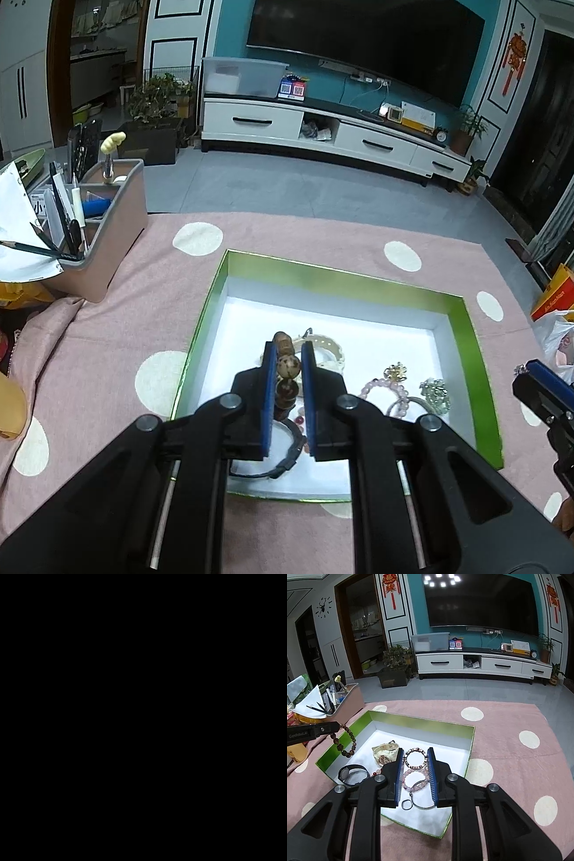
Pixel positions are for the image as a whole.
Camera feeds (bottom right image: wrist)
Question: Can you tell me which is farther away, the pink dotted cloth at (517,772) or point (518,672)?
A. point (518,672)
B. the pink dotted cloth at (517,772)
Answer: A

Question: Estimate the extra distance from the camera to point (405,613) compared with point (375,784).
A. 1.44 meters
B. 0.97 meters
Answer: A

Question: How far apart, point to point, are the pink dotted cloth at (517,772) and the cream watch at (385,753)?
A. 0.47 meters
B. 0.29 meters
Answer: B

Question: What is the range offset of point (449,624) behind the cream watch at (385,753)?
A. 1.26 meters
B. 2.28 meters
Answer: A

